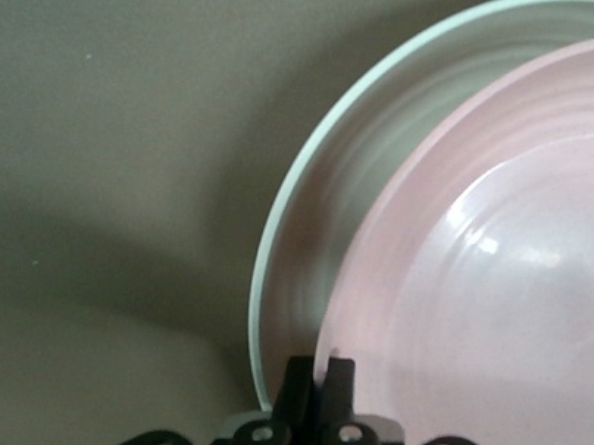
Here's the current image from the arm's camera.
Query: Camera distance of pixel (91, 276)? (Unit: inches)
Result: 7.5 inches
Query: Depth of pixel (360, 102) from the viewer? (Unit: inches)
Result: 6.8 inches
Query: Depth-wise, which is further back, pixel (419, 303) or pixel (288, 348)?
Result: pixel (288, 348)
Query: Between pixel (471, 43) and pixel (47, 389), how far is it? (Unit: inches)
Result: 7.0 inches
Query: how far is pixel (288, 348) from pixel (419, 303) in real life
(Unit: inches)
Result: 2.0 inches
Query: Need depth of pixel (471, 43) from the camera. (Unit: inches)
Result: 6.6 inches
